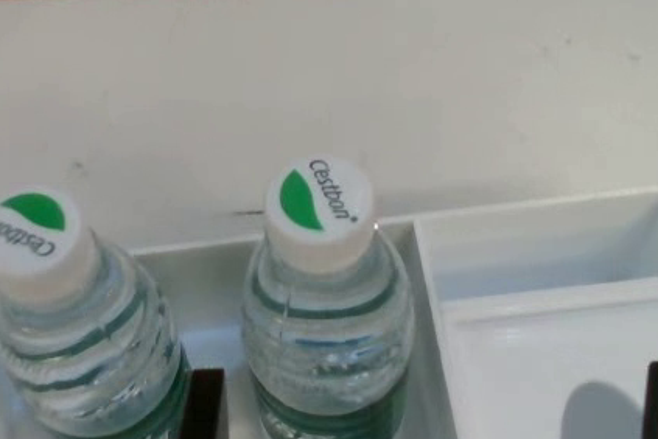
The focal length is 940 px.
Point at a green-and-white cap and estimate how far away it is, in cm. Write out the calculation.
Pixel: (318, 201)
Edge pixels: (321, 156), (321, 273)
Size in pixels = 273 - 156 = 117 px
Real size ≈ 3.4 cm
Depth = focal length · real size / size in pixels = 940 · 3.4 / 117 = 27.3 cm
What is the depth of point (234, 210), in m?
0.493
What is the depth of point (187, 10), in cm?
57.1
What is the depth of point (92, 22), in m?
0.573
